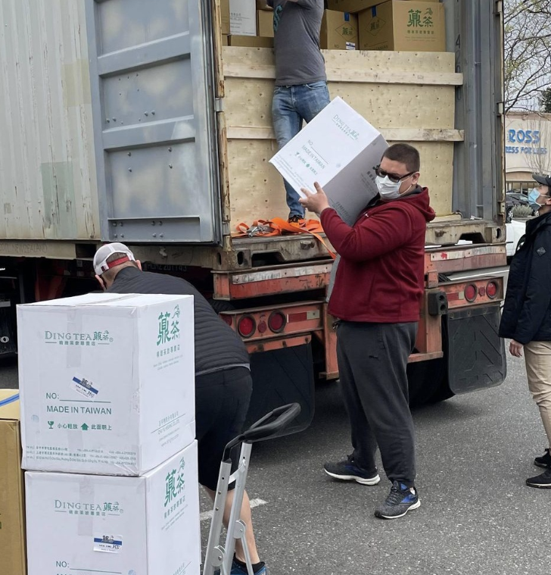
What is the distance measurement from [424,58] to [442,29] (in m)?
0.33

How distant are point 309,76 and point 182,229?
1.26 m

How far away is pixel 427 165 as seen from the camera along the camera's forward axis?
19.3ft

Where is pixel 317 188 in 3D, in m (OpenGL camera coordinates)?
(0.21, 0.50, -4.23)

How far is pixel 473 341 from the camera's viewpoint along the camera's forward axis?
565 centimetres

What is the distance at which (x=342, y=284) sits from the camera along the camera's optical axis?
4318 millimetres

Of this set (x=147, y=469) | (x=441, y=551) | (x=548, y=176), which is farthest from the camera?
(x=548, y=176)

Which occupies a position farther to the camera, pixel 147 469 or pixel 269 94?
pixel 269 94

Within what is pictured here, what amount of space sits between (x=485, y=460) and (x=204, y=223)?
218 cm

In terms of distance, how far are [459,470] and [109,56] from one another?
3156mm

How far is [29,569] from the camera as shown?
8.38 ft

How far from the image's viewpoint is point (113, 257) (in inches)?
129

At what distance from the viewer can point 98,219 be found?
5.30 metres

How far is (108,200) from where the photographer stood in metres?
5.18

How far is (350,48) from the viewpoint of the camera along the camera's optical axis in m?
5.91

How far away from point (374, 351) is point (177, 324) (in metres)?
1.80

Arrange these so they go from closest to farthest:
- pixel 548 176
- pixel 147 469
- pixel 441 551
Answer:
pixel 147 469 < pixel 441 551 < pixel 548 176

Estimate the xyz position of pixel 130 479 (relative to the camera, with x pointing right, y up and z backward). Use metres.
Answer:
(-0.41, -0.54, -2.42)

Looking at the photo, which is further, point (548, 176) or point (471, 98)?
point (471, 98)

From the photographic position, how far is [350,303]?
167 inches

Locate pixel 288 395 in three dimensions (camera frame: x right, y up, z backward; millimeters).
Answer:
(74, -605, -4783)

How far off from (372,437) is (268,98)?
2.14m
